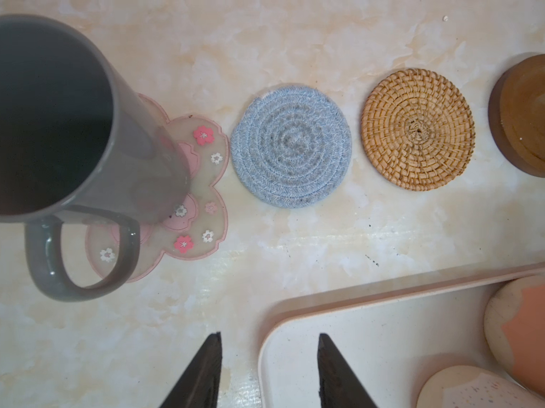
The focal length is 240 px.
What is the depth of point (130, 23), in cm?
22.1
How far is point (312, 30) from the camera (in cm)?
22.9
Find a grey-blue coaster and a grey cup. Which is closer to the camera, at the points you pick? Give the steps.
Grey-blue coaster: pixel (291, 141), depth ≈ 21.3 cm
Grey cup: pixel (49, 153), depth ≈ 15.1 cm
Depths: 15.1 < 21.3
Closer to the camera: grey cup
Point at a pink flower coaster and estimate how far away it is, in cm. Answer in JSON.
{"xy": [189, 235], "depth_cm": 20.7}
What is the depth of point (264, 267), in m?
0.208
